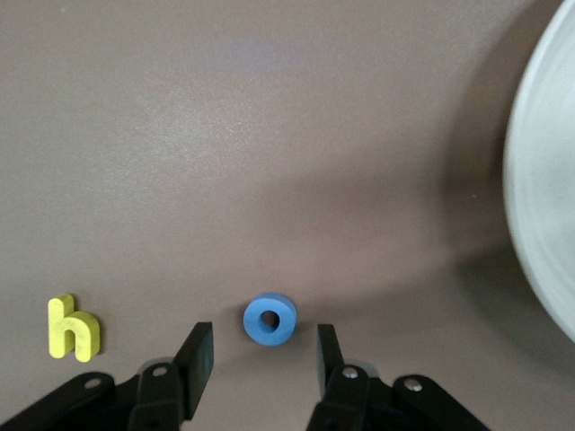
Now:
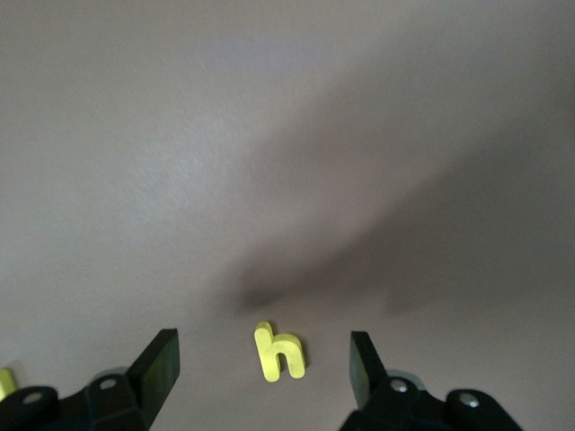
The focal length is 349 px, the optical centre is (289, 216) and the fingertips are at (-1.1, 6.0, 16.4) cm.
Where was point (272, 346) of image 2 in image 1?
[63, 321]
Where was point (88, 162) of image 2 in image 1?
out of view
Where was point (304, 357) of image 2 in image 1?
[98, 342]
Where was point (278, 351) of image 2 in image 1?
[68, 328]
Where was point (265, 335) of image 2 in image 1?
[59, 307]
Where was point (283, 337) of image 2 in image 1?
[80, 315]
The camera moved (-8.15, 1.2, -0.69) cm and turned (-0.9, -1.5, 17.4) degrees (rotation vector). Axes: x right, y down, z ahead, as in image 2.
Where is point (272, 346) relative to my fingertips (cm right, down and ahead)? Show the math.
Same point in image 1: (63, 321)
Lens distortion: small
With the camera's turn undone = (63, 321) rotated by (0.9, 1.5, -17.4) degrees = (117, 374)
Parallax in x = 117 - 272 = -155 px
Pixels from centre = 117 - 289 = -172 px
Depth = (focal length × move right - pixels from centre × move ahead) / parallax = (349 × (-8.15) - (-172) × (-0.69)) / (-155) = (-2844.35 - 118.68) / (-155) = -2963.03 / (-155) = 19.1 cm
Right of the camera = (x - centre x) × depth / focal length = (272 - 289) × 19.1 / 349 = -0.9 cm
Down from the camera = (y - centre y) × depth / focal length = (346 - 216) × 19.1 / 349 = 7.1 cm
From the fingertips = (right, down, depth) - fingertips = (-0.9, 7.1, 19.1) - (-1.1, 6.0, 16.4) = (0.2, 1.1, 2.7) cm
Would closing now pinch that exact spot? no
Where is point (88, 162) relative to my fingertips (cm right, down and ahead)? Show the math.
Same point in image 1: out of view, so can't triangulate
Depth by eye ≈ 18.4 cm
Right of the camera = (x - centre x) × depth / focal length = (88 - 289) × 18.4 / 349 = -10.6 cm
Down from the camera = (y - centre y) × depth / focal length = (162 - 216) × 18.4 / 349 = -2.8 cm
From the fingertips = (right, down, depth) - fingertips = (-10.6, -2.8, 18.4) - (-1.1, 6.0, 16.4) = (-9.5, -8.8, 2.0) cm
Would closing now pinch that exact spot? no
